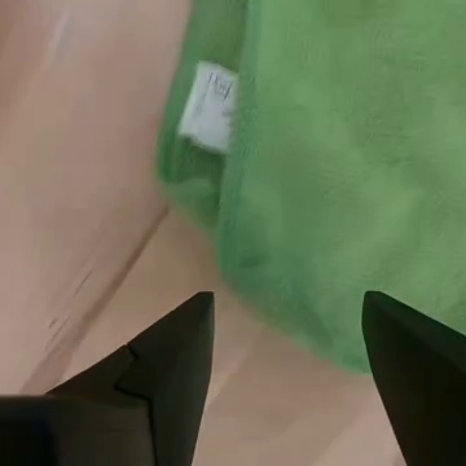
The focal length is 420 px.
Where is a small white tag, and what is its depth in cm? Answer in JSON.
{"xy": [211, 101], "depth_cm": 11.9}
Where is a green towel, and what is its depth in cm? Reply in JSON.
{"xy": [442, 175], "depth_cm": 13.3}
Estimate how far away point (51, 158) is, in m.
0.117
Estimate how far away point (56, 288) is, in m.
0.123
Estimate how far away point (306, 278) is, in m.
0.132
